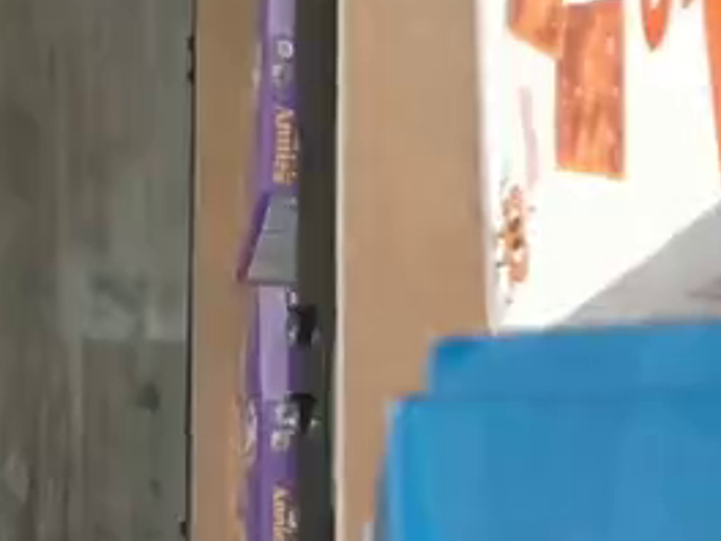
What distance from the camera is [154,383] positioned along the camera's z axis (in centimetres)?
106.5

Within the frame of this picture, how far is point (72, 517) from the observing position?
103.6 centimetres

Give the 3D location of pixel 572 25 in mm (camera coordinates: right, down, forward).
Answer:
(34, -39, 271)

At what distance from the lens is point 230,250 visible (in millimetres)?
1014

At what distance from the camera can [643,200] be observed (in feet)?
0.784

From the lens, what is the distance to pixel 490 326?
0.336 meters

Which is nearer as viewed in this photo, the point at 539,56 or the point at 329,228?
the point at 539,56

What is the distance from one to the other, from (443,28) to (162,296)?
748 millimetres

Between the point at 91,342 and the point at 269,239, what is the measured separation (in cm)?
21.0

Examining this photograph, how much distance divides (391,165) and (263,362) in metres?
0.464

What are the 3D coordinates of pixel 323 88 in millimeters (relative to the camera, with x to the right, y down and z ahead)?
(-8, -41, 378)

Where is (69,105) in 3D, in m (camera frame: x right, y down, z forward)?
(-0.191, -0.107, 1.101)

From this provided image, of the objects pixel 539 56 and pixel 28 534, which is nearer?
pixel 539 56

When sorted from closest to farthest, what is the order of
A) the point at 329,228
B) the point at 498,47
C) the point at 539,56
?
the point at 539,56, the point at 498,47, the point at 329,228

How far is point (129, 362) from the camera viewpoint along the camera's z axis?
106.6 cm

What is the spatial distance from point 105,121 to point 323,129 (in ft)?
2.449

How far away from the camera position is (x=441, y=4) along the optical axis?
351 millimetres

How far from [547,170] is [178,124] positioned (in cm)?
84.0

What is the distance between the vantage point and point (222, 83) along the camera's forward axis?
1.042 metres

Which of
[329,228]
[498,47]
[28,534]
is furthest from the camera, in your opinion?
[28,534]

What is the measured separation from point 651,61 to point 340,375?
12.0 cm

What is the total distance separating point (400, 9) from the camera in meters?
0.349
